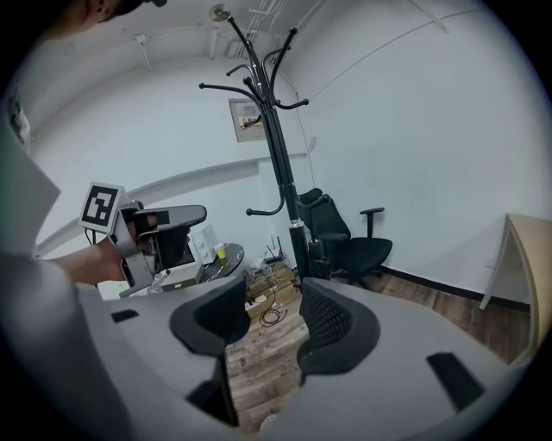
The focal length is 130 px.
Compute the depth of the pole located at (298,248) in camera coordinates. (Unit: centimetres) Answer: 41.8 cm
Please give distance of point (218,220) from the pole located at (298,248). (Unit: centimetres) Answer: 109.1 cm
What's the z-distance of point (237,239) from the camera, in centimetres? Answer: 137.1 cm
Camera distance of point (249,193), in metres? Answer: 1.403 m
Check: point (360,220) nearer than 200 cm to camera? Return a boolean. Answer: true
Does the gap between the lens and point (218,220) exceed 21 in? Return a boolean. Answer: true
